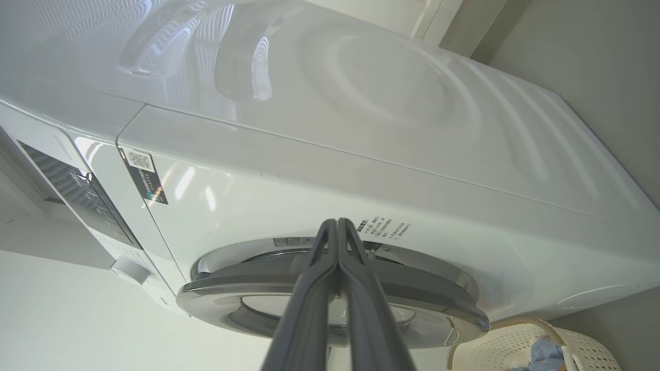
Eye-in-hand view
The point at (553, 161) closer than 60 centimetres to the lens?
Yes

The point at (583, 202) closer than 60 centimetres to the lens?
Yes

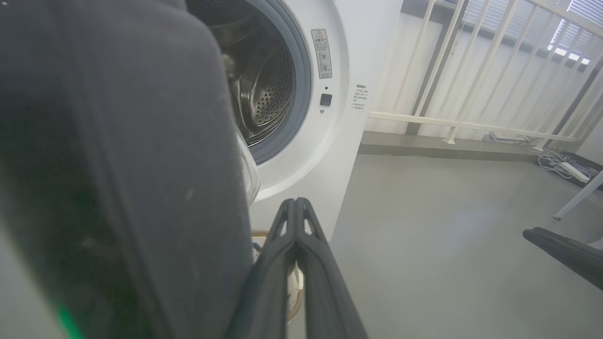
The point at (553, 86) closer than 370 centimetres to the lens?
Yes

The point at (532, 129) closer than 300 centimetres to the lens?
Yes

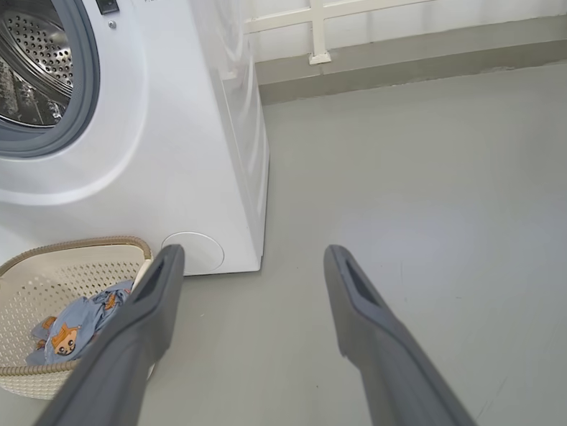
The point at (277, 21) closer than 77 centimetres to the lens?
No

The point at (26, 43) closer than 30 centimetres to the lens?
No

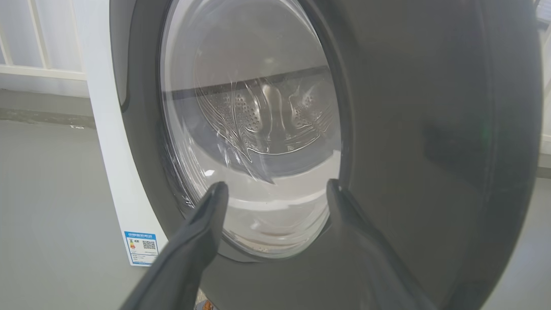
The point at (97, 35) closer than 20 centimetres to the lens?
No

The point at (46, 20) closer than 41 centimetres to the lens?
No

